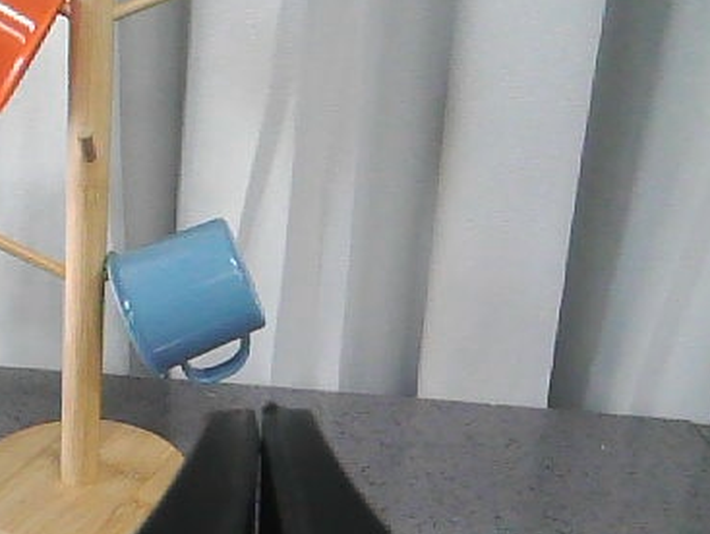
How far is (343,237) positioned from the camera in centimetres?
66.7

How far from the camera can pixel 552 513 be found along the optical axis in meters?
0.60

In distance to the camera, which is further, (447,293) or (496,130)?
(447,293)

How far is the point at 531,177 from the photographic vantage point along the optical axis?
0.65 metres

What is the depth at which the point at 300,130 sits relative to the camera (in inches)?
24.46

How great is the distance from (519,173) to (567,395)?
19.0cm

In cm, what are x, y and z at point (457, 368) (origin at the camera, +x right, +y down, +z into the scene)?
(7.4, 7.4, 71.0)

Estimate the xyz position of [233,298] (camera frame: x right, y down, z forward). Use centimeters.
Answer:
(-6.4, 1.7, 49.7)

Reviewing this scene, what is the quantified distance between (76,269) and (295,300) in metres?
0.21

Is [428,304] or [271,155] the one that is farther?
[428,304]

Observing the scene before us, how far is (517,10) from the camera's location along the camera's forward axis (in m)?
0.61

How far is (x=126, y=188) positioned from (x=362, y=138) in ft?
0.56

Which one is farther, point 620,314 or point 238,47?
point 620,314

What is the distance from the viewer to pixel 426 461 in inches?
24.90

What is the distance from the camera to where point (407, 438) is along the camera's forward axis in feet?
2.16

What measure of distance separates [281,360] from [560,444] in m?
0.20

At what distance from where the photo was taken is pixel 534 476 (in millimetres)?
635
